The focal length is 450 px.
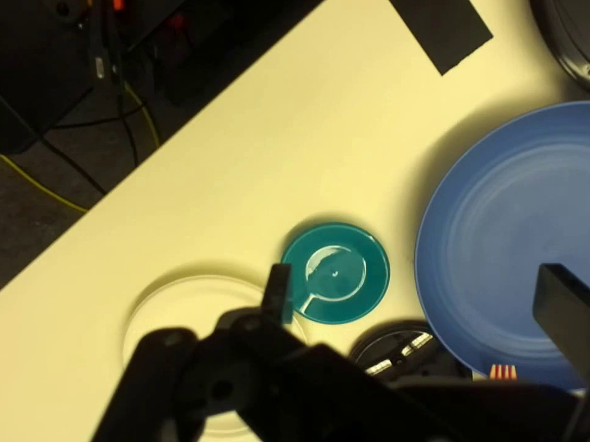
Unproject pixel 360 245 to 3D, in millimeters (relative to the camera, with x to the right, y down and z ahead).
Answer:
(59, 22, 400)

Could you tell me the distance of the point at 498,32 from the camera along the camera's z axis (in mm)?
351

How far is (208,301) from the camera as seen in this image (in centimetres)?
42.6

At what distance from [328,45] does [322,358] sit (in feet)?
1.056

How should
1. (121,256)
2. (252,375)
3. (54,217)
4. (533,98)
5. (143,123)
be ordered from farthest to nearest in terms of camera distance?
(54,217) → (143,123) → (121,256) → (533,98) → (252,375)

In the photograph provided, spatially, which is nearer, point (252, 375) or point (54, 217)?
point (252, 375)

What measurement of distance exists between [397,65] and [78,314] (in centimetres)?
37.3

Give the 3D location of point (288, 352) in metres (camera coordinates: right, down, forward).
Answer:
(-0.001, 0.029, 0.098)

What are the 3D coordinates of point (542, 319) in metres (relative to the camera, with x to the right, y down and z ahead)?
(0.084, 0.034, 0.148)

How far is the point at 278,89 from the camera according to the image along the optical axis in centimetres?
37.8

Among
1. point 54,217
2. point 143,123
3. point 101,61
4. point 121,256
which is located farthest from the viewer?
point 54,217

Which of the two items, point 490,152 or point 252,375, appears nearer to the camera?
point 252,375

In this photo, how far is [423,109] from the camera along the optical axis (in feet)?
1.218

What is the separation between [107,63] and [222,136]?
0.369ft

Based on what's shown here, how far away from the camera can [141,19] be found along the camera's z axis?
418mm

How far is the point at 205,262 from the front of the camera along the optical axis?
0.423m

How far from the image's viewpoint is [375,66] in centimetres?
36.6

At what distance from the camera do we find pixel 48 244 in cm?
136.8

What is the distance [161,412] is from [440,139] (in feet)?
1.122

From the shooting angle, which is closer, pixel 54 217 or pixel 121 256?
pixel 121 256

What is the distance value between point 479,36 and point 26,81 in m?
0.410

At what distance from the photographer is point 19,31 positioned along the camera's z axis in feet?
1.409

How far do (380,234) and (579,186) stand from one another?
0.579 feet
